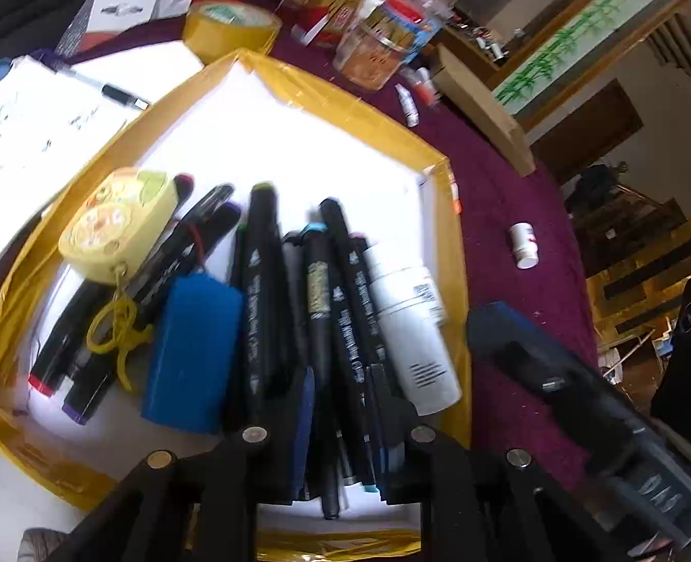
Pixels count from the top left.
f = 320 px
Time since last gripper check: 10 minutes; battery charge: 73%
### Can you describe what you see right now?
A black gripper is over a white tray with yellow-taped edges that holds dark markers, a blue block-like object, a yellow item with a cord and a white bottle, all on a cluttered table.

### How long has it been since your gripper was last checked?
10 minutes

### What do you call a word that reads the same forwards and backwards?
A palindrome

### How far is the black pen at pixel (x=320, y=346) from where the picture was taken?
14.1 centimetres.

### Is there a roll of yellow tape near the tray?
Yes, a roll of yellow tape sits just behind the tray.

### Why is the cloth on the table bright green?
The cloth isn't green; it's a dark purple or maroon.

